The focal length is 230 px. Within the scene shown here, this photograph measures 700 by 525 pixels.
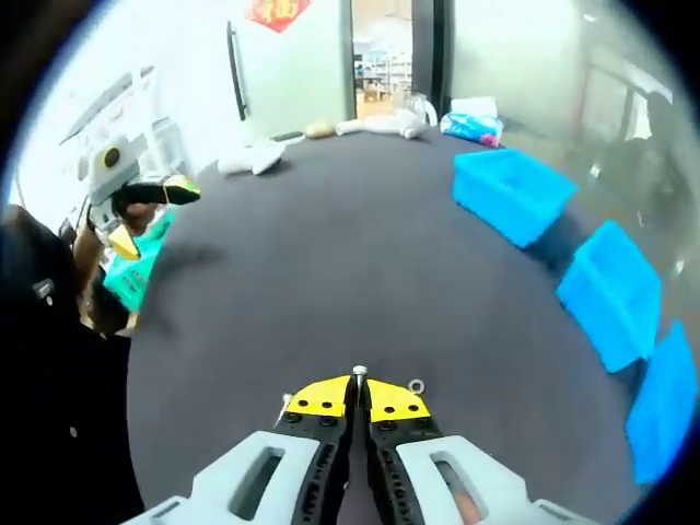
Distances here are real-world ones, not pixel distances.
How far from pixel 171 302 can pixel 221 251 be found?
0.080 metres

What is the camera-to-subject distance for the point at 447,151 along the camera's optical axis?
0.368 meters

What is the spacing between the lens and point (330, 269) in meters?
0.193

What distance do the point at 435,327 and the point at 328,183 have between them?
228 millimetres

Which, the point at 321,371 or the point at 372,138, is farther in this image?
the point at 372,138

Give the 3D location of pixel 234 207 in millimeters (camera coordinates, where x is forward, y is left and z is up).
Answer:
(273, 172, 85)

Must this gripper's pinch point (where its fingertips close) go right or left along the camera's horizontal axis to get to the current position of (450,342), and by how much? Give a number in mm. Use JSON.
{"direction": "right", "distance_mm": 49}

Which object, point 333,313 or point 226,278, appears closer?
point 333,313

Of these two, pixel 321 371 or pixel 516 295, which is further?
pixel 516 295

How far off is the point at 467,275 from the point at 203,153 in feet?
5.997

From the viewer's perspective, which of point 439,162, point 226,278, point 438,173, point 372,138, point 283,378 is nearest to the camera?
point 283,378

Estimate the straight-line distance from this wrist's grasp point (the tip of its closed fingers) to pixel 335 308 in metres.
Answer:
0.057

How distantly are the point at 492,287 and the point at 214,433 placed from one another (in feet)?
0.789

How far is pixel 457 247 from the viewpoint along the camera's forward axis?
203 mm

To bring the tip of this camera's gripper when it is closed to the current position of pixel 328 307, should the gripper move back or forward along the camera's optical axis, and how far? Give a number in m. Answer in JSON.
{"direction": "forward", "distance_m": 0.041}

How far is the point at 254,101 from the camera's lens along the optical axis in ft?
3.596

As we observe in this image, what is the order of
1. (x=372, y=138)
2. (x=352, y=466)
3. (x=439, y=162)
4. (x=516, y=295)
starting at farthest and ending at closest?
(x=372, y=138) → (x=439, y=162) → (x=516, y=295) → (x=352, y=466)

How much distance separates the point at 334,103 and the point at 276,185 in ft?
4.487

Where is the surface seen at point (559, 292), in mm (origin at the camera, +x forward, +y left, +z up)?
(155, -182, -21)

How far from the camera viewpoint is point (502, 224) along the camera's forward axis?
21.0cm

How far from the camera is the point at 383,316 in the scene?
162 millimetres

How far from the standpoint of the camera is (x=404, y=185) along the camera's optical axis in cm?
27.9

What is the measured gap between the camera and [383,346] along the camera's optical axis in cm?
14.7

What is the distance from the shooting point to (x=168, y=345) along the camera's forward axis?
14.4 cm

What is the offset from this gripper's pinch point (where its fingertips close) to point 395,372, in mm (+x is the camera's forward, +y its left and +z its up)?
(7, -10, -9)

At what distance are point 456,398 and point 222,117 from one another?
1.785 metres

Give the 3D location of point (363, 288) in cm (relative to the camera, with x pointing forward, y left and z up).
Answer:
(17.9, -0.2, -1.4)
